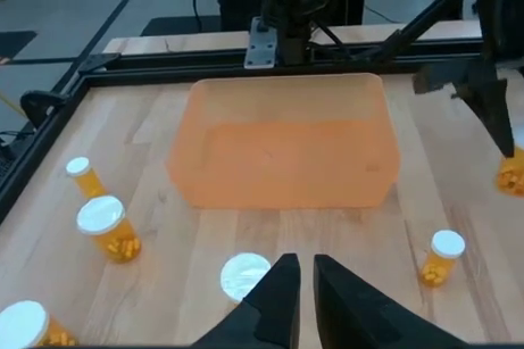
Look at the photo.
In Hebrew reading order, which of the white cap seen at (18, 327) or the small bottle seen at (102, 222) would be read first?
a. the white cap
b. the small bottle
b.
A caption banner slides in from one edge of the photo. From which edge, top or bottom, must it come to cover the white cap seen at (18, 327) before the small bottle seen at (102, 222)?
a. top
b. bottom
b.
If the white cap seen at (18, 327) were moved to the other side of the small bottle seen at (102, 222), which way would it travel in the picture, right or left?
a. right
b. left
a.
